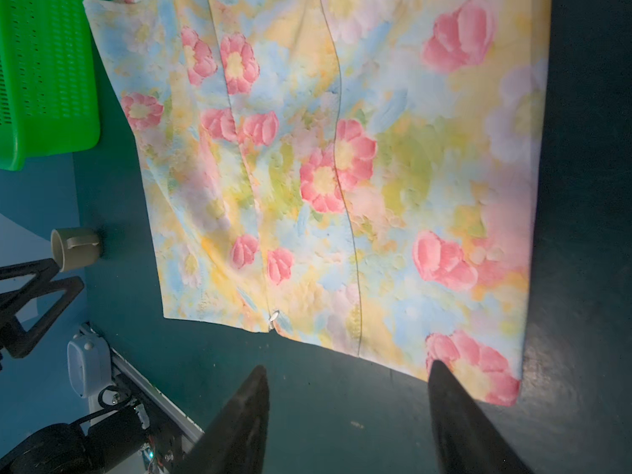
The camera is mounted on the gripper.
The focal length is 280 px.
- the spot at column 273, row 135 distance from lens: 8.9 inches
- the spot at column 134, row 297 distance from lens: 18.4 inches
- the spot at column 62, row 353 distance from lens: 25.9 inches
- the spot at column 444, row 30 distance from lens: 5.5 inches
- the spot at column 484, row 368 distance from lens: 5.7 inches
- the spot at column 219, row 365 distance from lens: 13.7 inches
